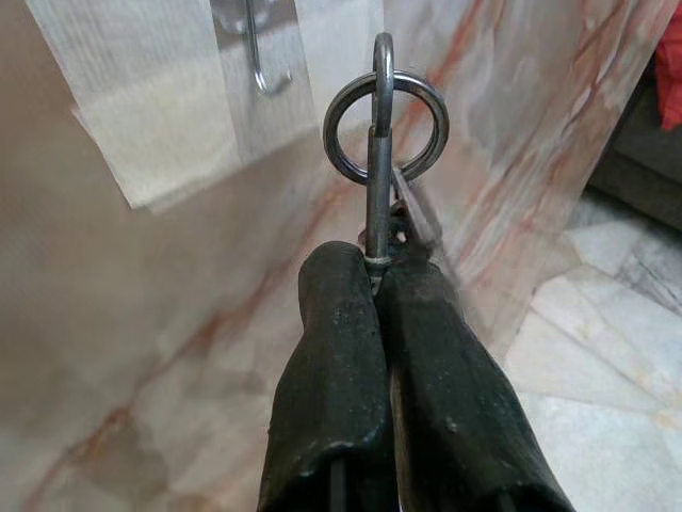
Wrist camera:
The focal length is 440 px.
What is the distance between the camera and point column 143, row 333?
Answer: roughly 5.5 inches
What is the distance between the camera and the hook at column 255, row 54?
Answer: roughly 4.4 inches
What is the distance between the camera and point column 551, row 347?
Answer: roughly 40.7 inches
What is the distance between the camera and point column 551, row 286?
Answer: roughly 44.7 inches
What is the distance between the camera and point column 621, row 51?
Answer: roughly 13.6 inches
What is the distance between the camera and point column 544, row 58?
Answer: roughly 9.7 inches
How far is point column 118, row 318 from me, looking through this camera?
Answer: roughly 5.1 inches
